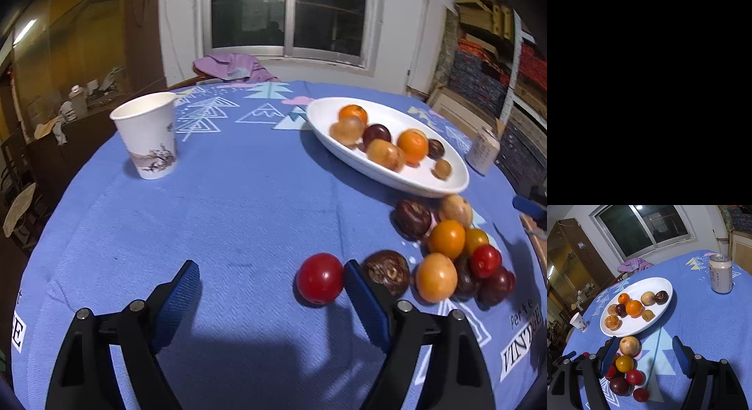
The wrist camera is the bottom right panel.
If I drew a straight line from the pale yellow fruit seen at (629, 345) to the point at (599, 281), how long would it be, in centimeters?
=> 128.6cm
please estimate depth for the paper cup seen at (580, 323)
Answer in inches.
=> 14.3in
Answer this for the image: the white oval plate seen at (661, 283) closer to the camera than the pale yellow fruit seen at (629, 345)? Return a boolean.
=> false
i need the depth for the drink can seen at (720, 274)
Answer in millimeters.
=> 168mm
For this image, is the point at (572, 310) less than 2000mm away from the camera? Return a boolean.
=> true
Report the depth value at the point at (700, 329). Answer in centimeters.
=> 17.1cm
